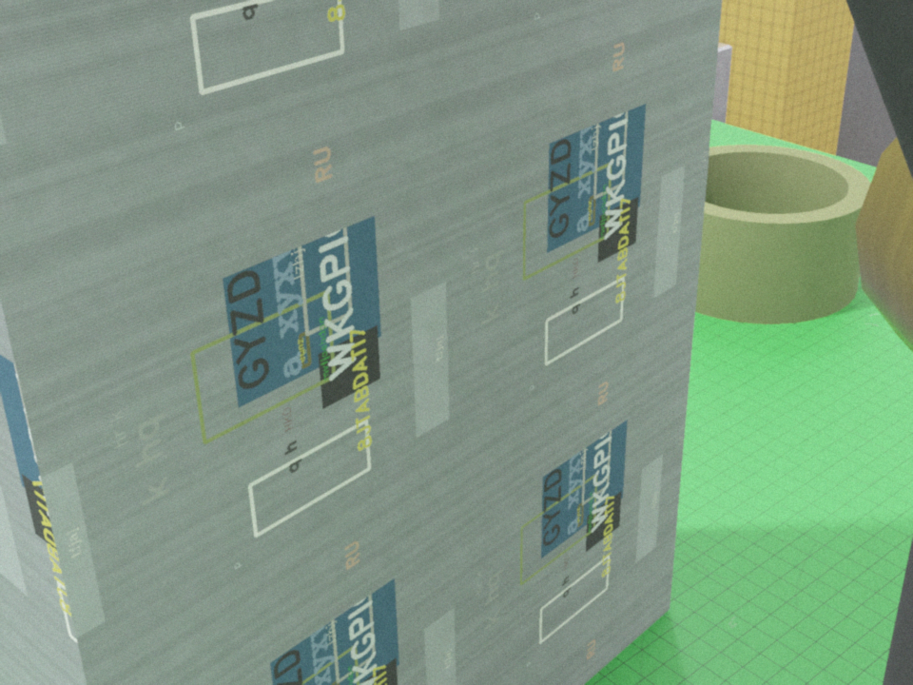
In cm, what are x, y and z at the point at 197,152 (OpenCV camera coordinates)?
(-4.0, -2.9, 18.9)

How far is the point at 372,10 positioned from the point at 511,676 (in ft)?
0.596

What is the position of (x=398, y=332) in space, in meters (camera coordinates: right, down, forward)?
(-0.011, -0.002, 0.238)

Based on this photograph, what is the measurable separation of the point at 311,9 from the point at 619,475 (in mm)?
169

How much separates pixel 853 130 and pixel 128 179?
124.05 inches

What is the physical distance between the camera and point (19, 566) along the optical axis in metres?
0.209

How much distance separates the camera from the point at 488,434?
0.892 ft

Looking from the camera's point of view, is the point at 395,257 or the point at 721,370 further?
the point at 721,370

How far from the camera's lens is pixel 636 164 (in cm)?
28.1

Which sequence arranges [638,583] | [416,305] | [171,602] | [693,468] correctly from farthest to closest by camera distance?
1. [693,468]
2. [638,583]
3. [416,305]
4. [171,602]

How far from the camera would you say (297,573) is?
0.239 m

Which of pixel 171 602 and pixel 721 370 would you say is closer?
pixel 171 602

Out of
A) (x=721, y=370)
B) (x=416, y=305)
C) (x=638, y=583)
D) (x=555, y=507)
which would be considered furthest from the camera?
(x=721, y=370)

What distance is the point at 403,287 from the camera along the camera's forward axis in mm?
235

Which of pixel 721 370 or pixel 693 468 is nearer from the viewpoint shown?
pixel 693 468

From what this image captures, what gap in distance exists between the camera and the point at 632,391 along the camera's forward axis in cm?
31.4

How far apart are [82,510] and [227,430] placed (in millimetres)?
29

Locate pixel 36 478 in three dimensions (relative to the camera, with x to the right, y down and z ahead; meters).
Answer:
(-0.065, 0.021, 0.188)

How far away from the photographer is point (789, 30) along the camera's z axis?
2.536m

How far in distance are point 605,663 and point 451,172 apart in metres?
0.179

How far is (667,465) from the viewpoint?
34.2 centimetres

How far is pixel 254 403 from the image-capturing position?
0.215 m

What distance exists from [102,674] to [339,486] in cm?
5.6
